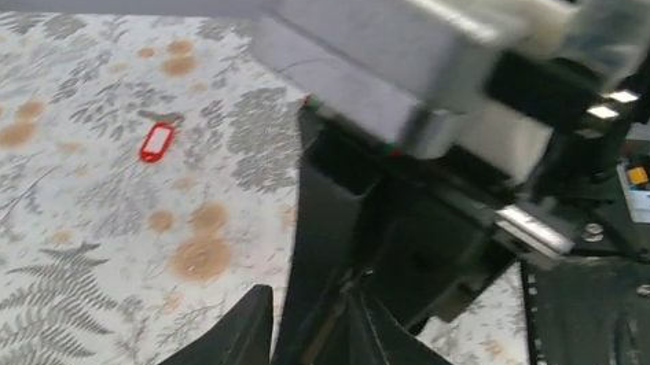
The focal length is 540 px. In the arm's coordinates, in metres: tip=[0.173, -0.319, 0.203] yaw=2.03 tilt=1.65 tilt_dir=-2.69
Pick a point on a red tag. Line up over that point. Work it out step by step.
Red tag: pixel (160, 137)
Going straight down, the gripper lands at: (307, 294)
Error right in the image: about -0.151 m
Error up in the image: about 0.319 m
Image right, in the arm's axes = (cos(yaw), sin(yaw)) = (cos(2.03), sin(2.03)) = (-0.443, 0.896)
Image up, in the arm's axes = (-sin(yaw), cos(yaw)) = (-0.896, -0.443)
Move = error right * image right + error up * image up = -0.151 * (-0.443, 0.896) + 0.319 * (-0.896, -0.443) = (-0.219, -0.277) m
New position = tip + move = (0.173, -0.319) + (-0.219, -0.277) = (-0.046, -0.596) m
Length of the move = sqrt((-0.219)^2 + (-0.277)^2) = 0.353 m
Already lined up (within 0.02 m)? 0.353 >= 0.02, so no
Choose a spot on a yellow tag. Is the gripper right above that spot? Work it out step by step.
Yellow tag: pixel (636, 176)
Going straight down, the gripper lands at: (307, 294)
Error right in the image: about 0.261 m
Error up in the image: about 0.247 m
Image right, in the arm's axes = (cos(yaw), sin(yaw)) = (cos(2.03), sin(2.03)) = (-0.443, 0.896)
Image up, in the arm's axes = (-sin(yaw), cos(yaw)) = (-0.896, -0.443)
Move = error right * image right + error up * image up = 0.261 * (-0.443, 0.896) + 0.247 * (-0.896, -0.443) = (-0.337, 0.124) m
New position = tip + move = (0.173, -0.319) + (-0.337, 0.124) = (-0.164, -0.195) m
Length of the move = sqrt((-0.337)^2 + 0.124^2) = 0.359 m
Lined up (within 0.02 m)? 0.359 >= 0.02, so no
